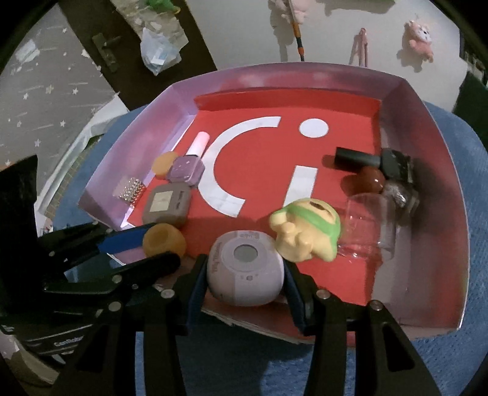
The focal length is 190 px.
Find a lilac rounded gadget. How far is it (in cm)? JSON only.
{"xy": [245, 268], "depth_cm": 9.4}
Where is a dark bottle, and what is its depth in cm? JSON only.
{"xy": [393, 164], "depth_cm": 11.4}
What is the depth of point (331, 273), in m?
0.116
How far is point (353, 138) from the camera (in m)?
0.159
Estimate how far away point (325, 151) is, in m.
0.164
